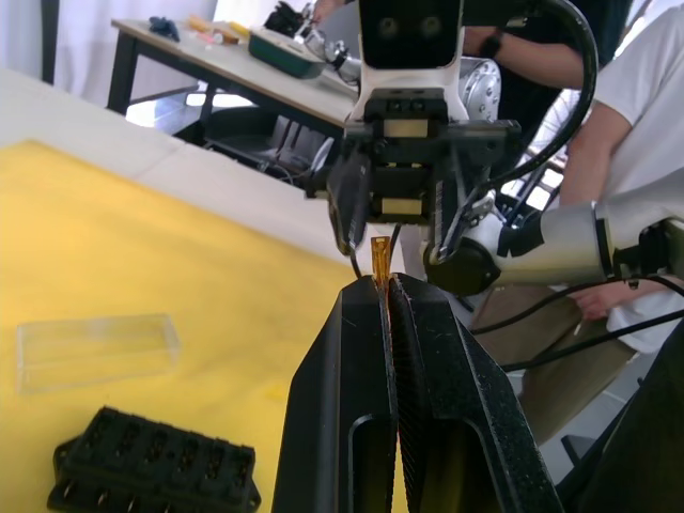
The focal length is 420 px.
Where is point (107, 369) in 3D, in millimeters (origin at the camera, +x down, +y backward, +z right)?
(75, -272, -153)

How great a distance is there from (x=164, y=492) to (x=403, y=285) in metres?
0.192

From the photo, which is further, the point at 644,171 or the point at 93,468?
the point at 644,171

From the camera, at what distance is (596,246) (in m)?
0.320

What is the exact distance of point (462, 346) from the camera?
6.8cm

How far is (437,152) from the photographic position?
0.193 meters

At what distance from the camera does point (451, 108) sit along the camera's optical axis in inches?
8.08

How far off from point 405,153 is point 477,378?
147 millimetres

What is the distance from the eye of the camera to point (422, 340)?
69 mm

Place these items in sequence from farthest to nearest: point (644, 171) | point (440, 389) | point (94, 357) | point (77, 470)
point (644, 171) > point (94, 357) > point (77, 470) > point (440, 389)

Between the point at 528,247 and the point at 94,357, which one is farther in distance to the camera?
the point at 528,247

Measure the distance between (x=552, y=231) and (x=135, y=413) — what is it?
329mm

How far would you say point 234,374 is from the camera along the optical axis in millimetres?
310

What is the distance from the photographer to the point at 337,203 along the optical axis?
163mm

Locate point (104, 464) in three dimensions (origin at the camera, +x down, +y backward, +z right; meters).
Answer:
(0.102, -0.200, -0.115)

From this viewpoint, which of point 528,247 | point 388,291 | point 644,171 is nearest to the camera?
point 388,291

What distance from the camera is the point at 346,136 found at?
0.201 meters

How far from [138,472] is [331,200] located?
0.165 m

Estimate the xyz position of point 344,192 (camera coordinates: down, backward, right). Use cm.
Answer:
(-2.4, -16.8, 0.1)

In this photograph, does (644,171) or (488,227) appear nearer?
(488,227)

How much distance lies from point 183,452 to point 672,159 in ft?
2.930

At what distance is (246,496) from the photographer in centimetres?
21.6

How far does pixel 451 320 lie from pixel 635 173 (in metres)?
0.887
